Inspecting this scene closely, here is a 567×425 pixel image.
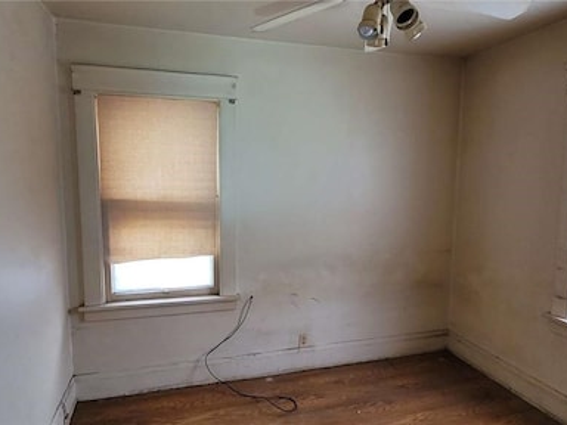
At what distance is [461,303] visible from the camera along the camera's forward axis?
3.00 m

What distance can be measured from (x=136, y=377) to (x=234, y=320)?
2.31 feet

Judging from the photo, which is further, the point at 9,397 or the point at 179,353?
the point at 179,353

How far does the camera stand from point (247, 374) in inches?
105

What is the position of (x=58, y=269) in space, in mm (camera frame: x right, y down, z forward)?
(-1251, 316, 2122)

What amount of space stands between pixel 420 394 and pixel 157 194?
212 centimetres

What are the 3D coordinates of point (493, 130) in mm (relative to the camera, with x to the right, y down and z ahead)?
(1428, -556, 2633)

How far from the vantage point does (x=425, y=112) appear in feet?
9.38

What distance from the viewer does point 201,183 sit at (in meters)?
2.44

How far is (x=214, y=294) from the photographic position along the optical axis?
2.57 metres

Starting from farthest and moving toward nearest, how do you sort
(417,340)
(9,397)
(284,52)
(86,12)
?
(417,340) → (284,52) → (86,12) → (9,397)

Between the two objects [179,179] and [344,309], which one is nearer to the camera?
[179,179]

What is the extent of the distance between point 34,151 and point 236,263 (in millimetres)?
1314

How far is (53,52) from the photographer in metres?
2.11

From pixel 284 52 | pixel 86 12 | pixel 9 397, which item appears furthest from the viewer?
pixel 284 52

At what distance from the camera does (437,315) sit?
310cm

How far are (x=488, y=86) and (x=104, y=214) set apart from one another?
268 centimetres

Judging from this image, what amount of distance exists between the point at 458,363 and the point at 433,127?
1789 millimetres

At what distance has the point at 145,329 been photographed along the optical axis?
2.45 metres

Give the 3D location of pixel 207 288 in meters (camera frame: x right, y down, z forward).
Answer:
(-0.51, 0.51, 2.57)

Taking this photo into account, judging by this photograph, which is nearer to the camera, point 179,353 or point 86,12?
point 86,12

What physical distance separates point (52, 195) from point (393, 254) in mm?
2283

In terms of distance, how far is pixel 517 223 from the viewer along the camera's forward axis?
2.49 meters
